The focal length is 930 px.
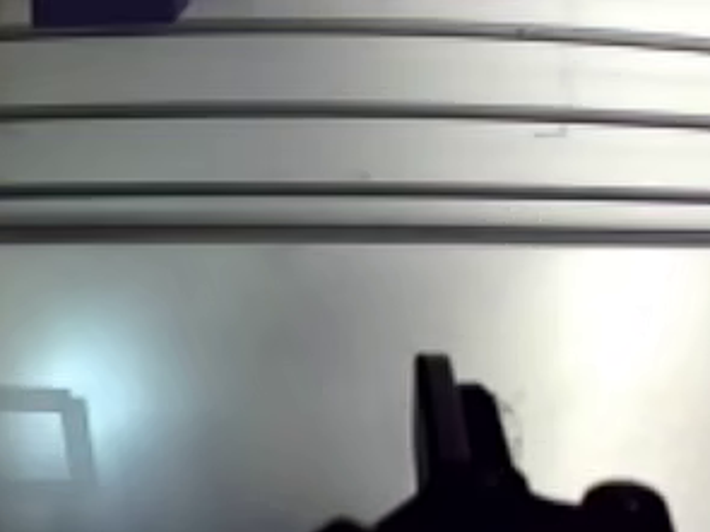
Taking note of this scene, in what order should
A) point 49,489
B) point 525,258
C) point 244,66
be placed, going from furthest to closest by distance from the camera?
point 49,489 → point 525,258 → point 244,66

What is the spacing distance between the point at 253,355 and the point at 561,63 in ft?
0.871

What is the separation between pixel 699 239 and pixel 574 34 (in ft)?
0.530

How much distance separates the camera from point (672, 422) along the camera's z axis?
0.627 meters

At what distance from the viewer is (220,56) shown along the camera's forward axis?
20.61 inches

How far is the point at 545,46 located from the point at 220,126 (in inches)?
7.81

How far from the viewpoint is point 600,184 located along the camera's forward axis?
0.567m

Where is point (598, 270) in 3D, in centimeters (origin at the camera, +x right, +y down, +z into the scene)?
(15.6, 0.3, 57.9)

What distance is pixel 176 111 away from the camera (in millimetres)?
538

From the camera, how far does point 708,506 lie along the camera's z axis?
0.661 metres

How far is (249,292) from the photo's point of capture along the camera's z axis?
57.3cm

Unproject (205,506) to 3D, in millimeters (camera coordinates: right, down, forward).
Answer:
(-106, 171, 635)

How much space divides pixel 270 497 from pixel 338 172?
9.32 inches

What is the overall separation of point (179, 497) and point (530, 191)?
1.049 ft

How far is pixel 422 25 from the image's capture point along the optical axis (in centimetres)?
52.6

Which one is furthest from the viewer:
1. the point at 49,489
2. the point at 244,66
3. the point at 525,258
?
the point at 49,489

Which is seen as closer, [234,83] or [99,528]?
[234,83]

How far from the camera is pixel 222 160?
548 millimetres

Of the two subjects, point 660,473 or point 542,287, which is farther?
point 660,473

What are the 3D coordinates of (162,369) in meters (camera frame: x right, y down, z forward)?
(-0.125, 0.067, 0.590)

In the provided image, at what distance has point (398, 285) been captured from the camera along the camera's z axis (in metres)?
0.576

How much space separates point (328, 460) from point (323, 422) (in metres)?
0.032

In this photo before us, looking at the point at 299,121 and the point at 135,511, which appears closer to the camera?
the point at 299,121
